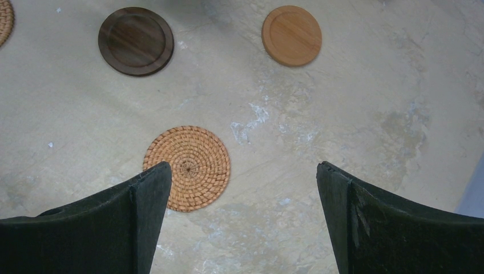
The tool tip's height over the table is 17.8 centimetres.
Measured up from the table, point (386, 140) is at 0.0 centimetres.
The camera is 32.6 centimetres above the table.
